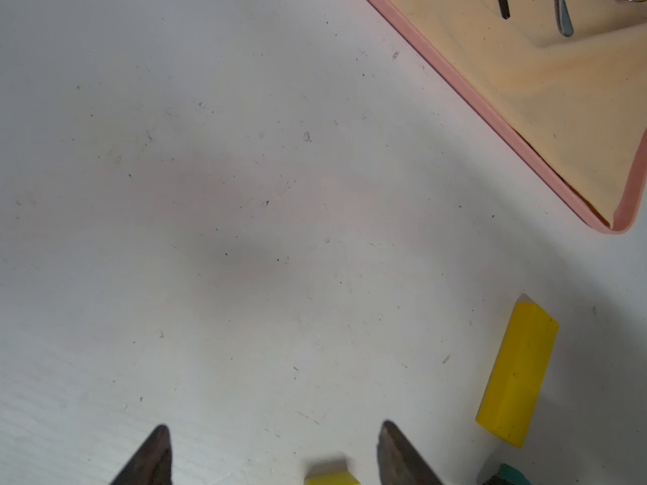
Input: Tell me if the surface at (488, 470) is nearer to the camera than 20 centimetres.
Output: no
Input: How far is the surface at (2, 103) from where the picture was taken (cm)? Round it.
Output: I'd say 13 centimetres.
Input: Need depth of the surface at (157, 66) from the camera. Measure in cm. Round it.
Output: 17 centimetres or so.
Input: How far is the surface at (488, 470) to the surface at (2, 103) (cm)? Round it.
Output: Just about 35 centimetres.
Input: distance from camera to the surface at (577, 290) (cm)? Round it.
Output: Somewhere near 31 centimetres.
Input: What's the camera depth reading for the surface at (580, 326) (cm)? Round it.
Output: I'd say 31 centimetres.
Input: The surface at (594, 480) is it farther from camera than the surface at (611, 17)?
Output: no
